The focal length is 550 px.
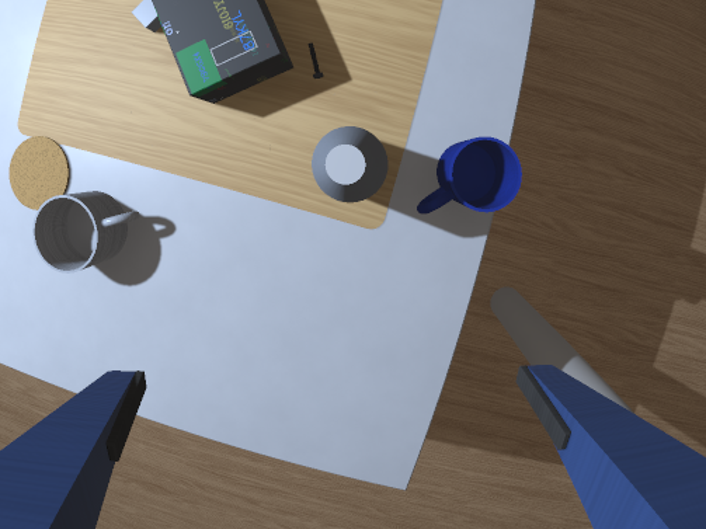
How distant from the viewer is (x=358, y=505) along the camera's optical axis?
5.502 feet

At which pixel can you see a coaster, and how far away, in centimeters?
[38, 171], 62.0 centimeters

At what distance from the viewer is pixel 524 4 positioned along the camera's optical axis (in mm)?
563

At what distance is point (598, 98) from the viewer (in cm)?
141.7

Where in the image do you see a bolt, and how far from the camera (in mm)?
(315, 62), 578 mm

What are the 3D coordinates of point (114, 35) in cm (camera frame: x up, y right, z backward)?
(28.2, -28.5, -58.8)

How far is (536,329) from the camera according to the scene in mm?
1143

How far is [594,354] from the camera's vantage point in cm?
154.8

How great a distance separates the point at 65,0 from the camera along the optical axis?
58.1 centimetres

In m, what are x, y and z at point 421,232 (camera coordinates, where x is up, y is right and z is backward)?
(0.036, 0.077, -0.616)

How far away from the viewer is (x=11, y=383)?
1.678m

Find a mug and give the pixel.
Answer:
[476,176]

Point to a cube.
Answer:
(148, 14)

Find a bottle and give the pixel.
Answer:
(350, 164)

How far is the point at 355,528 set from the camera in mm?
1694

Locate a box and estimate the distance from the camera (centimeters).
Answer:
(222, 32), 50.3 centimeters
